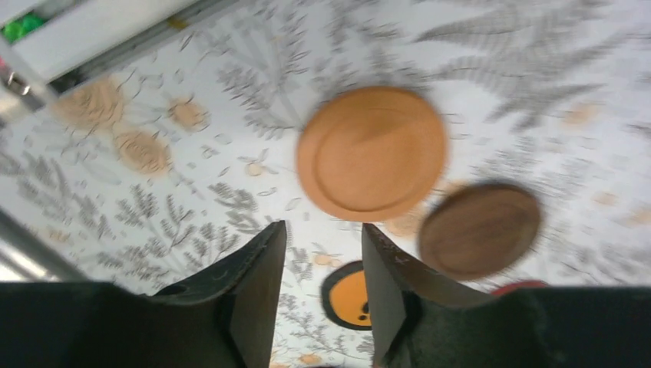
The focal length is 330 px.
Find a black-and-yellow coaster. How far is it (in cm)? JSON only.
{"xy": [345, 298], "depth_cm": 26.9}
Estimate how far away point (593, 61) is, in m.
0.174
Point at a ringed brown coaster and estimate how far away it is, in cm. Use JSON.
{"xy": [371, 152], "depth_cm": 19.8}
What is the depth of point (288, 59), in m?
0.166
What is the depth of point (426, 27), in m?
0.161
